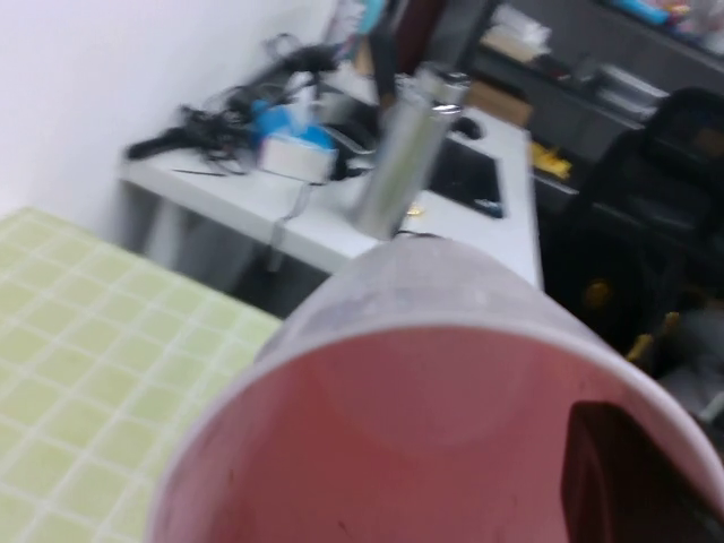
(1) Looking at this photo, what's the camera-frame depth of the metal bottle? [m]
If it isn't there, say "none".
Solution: About 0.85 m from the camera.
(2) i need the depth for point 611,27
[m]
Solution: Depth: 2.42 m.
